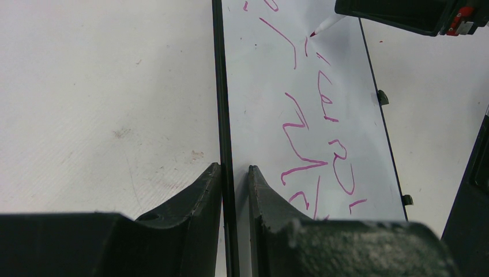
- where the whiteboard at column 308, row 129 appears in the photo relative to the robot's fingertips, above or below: Above
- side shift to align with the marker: Right: 85 millimeters
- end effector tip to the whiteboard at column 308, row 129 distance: 84 millimeters
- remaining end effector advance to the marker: 175 millimeters
